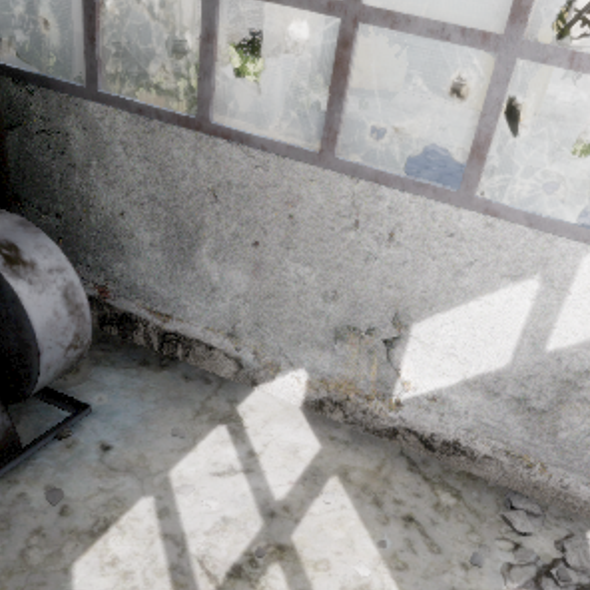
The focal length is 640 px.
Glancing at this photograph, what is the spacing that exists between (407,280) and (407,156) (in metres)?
14.4

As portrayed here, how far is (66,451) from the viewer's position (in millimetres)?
5932

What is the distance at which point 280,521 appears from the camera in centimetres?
546

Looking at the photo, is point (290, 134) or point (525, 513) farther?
point (290, 134)

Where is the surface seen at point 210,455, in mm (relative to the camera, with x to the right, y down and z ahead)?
(-831, 1607, 6155)

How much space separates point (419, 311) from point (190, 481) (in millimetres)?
2700

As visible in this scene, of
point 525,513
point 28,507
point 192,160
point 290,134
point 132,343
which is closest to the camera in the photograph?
point 28,507

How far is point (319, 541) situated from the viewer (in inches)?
209

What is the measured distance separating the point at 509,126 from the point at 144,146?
668cm

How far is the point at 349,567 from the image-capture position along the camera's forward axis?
507cm

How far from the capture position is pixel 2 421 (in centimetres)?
572

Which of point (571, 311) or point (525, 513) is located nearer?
point (571, 311)

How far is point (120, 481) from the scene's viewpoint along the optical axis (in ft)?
18.6

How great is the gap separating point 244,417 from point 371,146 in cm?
1477

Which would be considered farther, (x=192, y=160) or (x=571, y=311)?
(x=192, y=160)

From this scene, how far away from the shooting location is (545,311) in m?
5.62

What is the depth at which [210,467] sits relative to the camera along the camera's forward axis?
5.99 meters

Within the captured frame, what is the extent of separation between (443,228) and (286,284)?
68.2 inches

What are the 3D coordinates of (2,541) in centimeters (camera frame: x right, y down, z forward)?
(-231, 196, 488)

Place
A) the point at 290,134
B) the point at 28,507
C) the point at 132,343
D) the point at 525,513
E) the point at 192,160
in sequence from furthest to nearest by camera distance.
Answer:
1. the point at 290,134
2. the point at 132,343
3. the point at 192,160
4. the point at 525,513
5. the point at 28,507

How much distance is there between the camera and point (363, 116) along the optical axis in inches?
955

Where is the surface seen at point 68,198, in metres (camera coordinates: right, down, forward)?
(-2.50, -1.00, 7.54)

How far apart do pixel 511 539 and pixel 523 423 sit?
3.69 ft
